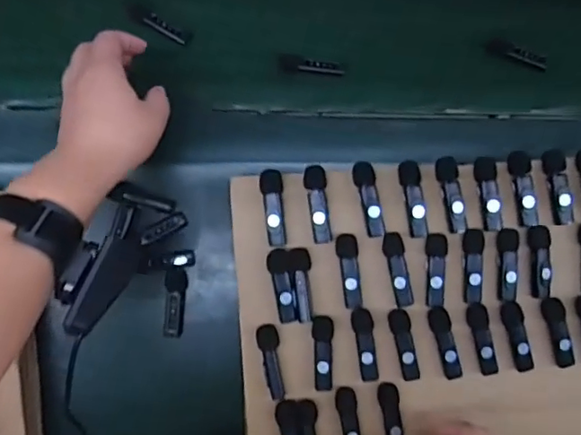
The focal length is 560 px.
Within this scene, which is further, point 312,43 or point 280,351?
point 312,43

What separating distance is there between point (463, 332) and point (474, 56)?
0.27m

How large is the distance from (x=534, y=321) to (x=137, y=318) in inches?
14.87

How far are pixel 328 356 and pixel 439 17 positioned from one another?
35.6cm

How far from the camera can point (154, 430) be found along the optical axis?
550mm

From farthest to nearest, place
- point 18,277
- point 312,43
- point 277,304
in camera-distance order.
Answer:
1. point 312,43
2. point 277,304
3. point 18,277

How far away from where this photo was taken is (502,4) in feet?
1.78

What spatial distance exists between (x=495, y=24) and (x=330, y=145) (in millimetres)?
202

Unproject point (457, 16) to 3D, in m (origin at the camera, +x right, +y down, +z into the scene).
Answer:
(0.167, -0.199, 0.565)

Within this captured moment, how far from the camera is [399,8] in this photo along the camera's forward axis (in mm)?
587

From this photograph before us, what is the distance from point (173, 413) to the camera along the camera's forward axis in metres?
0.55

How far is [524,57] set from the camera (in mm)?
569

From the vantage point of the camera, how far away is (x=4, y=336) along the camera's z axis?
329 millimetres

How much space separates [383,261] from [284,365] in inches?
4.96

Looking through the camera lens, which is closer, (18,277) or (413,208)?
(18,277)

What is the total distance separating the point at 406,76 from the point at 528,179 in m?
0.18

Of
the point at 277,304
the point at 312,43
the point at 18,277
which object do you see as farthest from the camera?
the point at 312,43

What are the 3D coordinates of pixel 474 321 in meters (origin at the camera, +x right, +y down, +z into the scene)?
(0.164, 0.093, 0.482)

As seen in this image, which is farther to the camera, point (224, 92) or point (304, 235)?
point (224, 92)

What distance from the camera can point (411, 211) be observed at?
481 millimetres

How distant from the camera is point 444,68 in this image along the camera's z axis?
57.5 centimetres

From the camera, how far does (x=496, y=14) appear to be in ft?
1.79

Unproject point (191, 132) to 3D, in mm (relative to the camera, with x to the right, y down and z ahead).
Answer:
(-103, -89, 606)
